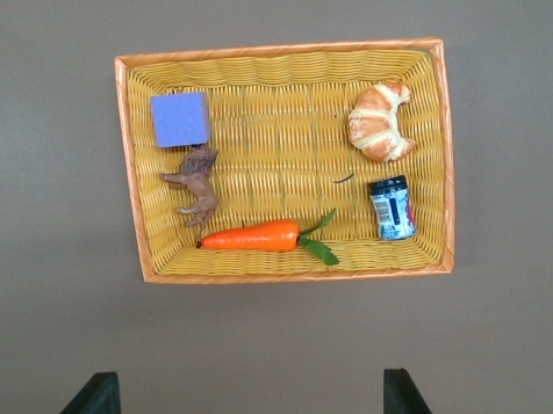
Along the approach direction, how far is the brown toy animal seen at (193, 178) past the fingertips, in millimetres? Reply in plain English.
The along-axis distance from the fingertips to the brown toy animal seen at (193, 178) works out to 422 millimetres.
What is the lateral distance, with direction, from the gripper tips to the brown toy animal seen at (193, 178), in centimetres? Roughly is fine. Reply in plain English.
The left/right displacement of the brown toy animal seen at (193, 178) relative to the tool tip is 10 centimetres to the left.
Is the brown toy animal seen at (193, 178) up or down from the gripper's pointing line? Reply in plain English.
In the gripper frame, the vertical direction toward the brown toy animal seen at (193, 178) is up.
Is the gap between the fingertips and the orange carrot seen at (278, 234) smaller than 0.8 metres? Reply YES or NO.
YES.
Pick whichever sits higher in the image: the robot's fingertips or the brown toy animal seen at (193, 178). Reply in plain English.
In the image, the brown toy animal seen at (193, 178) appears higher than the robot's fingertips.
